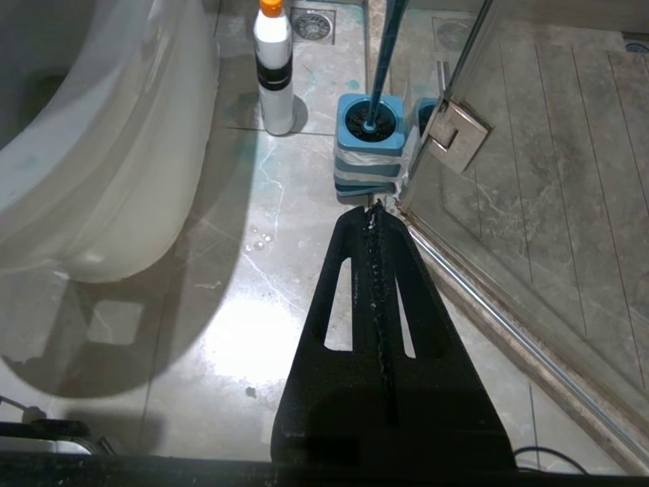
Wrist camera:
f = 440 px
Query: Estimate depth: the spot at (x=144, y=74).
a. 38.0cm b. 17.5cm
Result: a
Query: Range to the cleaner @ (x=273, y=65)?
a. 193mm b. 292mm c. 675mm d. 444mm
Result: c
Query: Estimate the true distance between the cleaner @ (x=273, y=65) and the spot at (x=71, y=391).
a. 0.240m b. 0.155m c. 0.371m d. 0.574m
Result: d
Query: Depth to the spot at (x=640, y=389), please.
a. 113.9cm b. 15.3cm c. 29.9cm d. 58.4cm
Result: d
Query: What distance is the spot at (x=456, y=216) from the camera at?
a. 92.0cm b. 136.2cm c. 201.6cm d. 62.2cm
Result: d
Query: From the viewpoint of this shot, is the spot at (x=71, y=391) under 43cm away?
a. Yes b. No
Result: b
